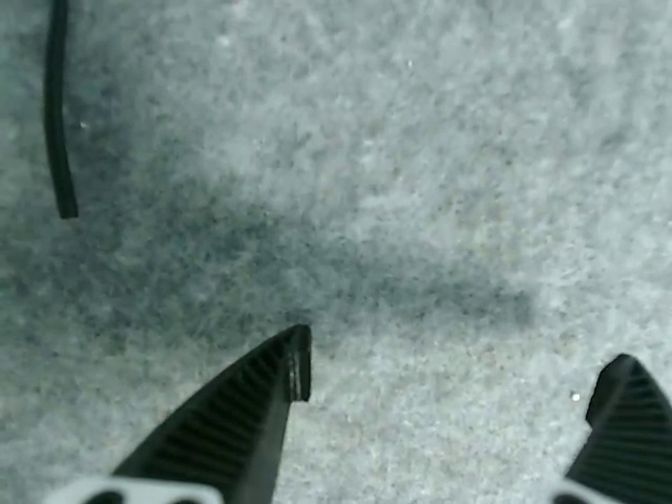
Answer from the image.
Camera-to-spot at pixel [86, 434] range, in centimeters? Just the number.
=> 14
Camera-to-spot at pixel [434, 51] range, in centimeters? Just the number.
=> 12
Camera-to-spot at pixel [357, 185] range, in centimeters? Just the number.
=> 13
Camera-to-spot at pixel [405, 87] range, in centimeters? Just the number.
=> 12
Camera-to-spot at pixel [628, 389] range, in centimeters? Just the number.
=> 10
